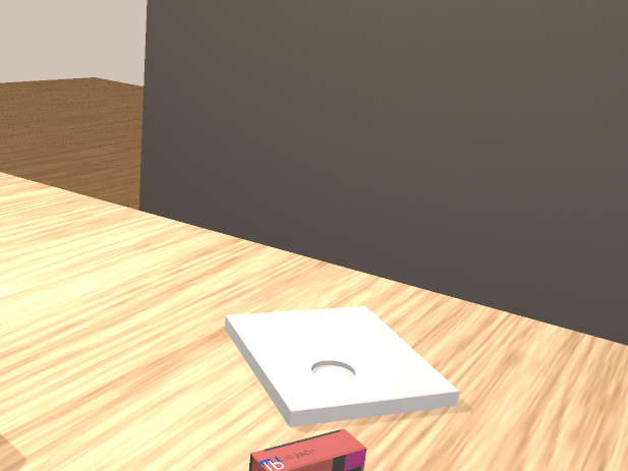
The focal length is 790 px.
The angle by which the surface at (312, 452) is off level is 0 degrees.
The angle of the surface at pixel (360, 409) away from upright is 0 degrees.
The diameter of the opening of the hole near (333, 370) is 26 millimeters.
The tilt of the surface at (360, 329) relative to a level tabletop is 0 degrees.
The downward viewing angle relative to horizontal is 17 degrees.
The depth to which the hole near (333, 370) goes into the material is 3 millimeters.
